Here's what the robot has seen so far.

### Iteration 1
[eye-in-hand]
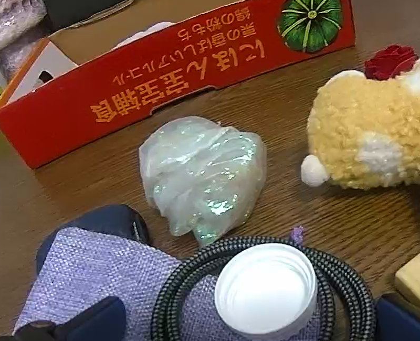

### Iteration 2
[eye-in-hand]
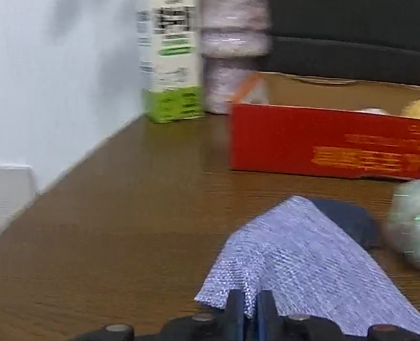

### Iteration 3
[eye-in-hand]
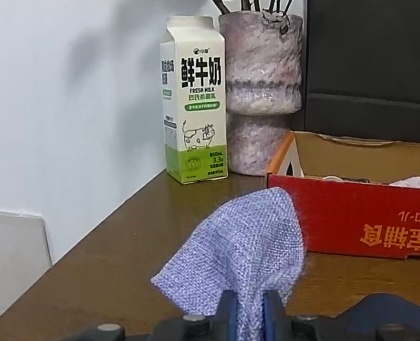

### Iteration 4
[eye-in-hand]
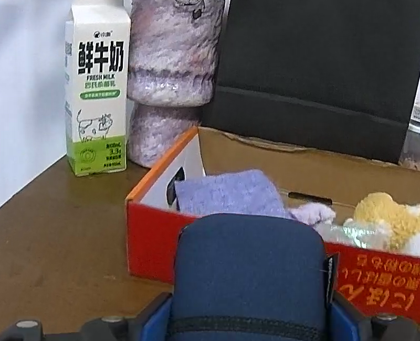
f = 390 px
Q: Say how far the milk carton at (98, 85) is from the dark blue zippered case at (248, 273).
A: ~39.0 cm
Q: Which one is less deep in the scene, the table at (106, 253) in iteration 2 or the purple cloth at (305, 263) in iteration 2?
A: the purple cloth
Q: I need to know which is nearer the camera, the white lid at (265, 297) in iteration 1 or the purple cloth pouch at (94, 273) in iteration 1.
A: the white lid
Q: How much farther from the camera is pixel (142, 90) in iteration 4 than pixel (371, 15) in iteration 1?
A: 12.5 cm
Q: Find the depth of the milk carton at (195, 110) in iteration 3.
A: ~53.0 cm
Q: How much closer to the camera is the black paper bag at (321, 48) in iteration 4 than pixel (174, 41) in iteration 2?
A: 10.2 cm
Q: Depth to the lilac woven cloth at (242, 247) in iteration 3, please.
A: ~17.4 cm
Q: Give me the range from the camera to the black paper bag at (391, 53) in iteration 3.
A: ~49.0 cm
